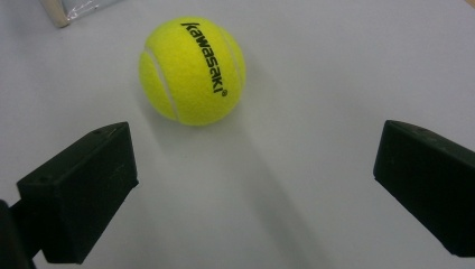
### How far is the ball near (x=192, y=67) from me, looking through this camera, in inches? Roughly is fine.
Close to 5 in.

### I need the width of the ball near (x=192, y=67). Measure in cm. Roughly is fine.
About 6 cm, judging by the image.

